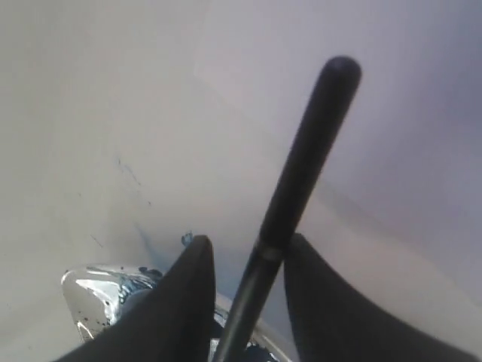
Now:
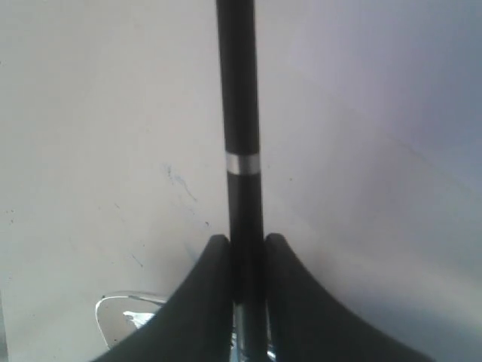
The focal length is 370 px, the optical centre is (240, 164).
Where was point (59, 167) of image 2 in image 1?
[29, 163]
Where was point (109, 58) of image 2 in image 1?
[70, 67]
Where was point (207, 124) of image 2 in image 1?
[146, 121]
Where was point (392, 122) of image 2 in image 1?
[262, 118]
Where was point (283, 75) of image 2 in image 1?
[195, 84]
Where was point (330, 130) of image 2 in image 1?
[227, 125]
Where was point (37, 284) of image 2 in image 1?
[10, 276]
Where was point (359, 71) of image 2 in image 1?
[240, 82]
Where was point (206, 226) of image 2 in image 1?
[149, 205]
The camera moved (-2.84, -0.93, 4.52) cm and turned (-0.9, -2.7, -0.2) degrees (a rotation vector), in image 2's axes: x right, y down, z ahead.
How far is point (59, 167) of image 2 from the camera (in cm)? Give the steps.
Match in image 1: (29, 163)
Lens distortion: small
With the camera's turn undone = (29, 163) rotated by (0.9, 2.7, 0.2) degrees = (51, 157)
Parallax in y = 157 − 167 = -10 px
Pixels from centre = 157 − 164 = -7 px
Depth = (focal length × move down − pixels from centre × move ahead) ÷ parallax = (370 × (-0.93) − (-7) × 4.52) ÷ (-10) = (-344.1 − (-31.64)) ÷ (-10) = -312.46 ÷ (-10) = 31.2 cm
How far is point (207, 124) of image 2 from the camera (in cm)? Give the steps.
Match in image 1: (146, 121)
Lens distortion: small
With the camera's turn undone = (146, 121) rotated by (0.9, 2.7, 0.2) degrees = (164, 115)
Parallax in x = 164 − 207 = -43 px
Pixels from centre = 164 − 240 = -76 px
Depth = (focal length × move right − pixels from centre × move ahead) ÷ parallax = (370 × (-2.84) − (-76) × 4.52) ÷ (-43) = (-1050.8 − (-343.52)) ÷ (-43) = -707.28 ÷ (-43) = 16.4 cm
